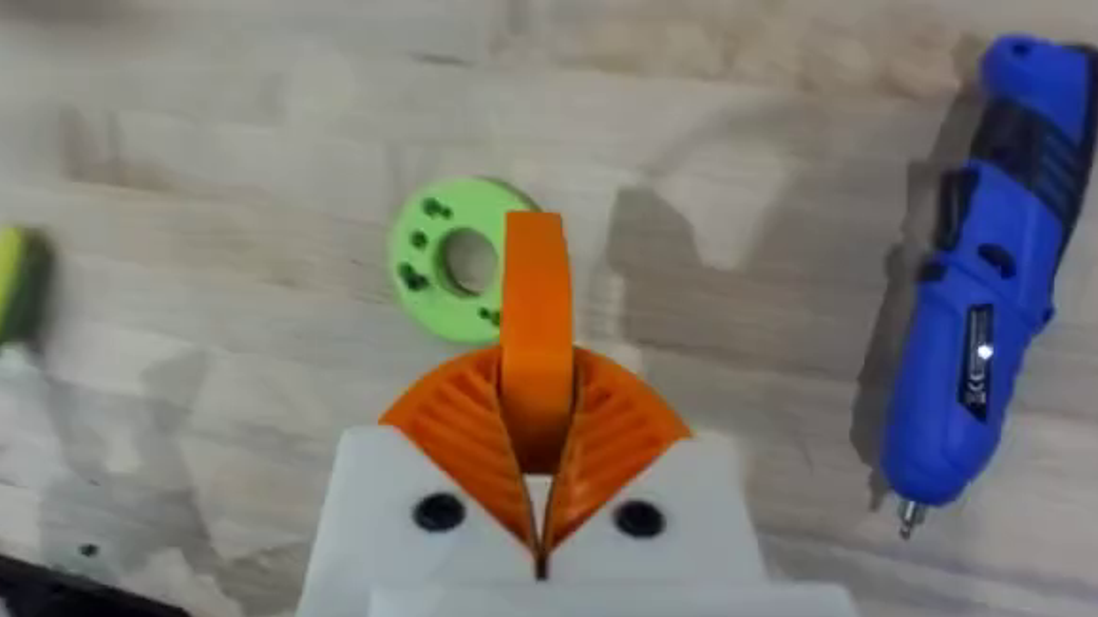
Operator: length the blue screwdriver please
[A] 37.7 centimeters [B] 70.0 centimeters [C] 10.9 centimeters [D] 20.3 centimeters
Robot: D
Operator: What's the range from the camera to the green disc?
[A] 11.8 centimeters [B] 36.9 centimeters [C] 20.9 centimeters [D] 6.7 centimeters
Robot: B
Operator: Any idea how far the green disc at (458, 205) is from the blue screwdriver at (1011, 196)?
[A] 25.2 centimeters [B] 12.7 centimeters [C] 17.9 centimeters
Robot: A
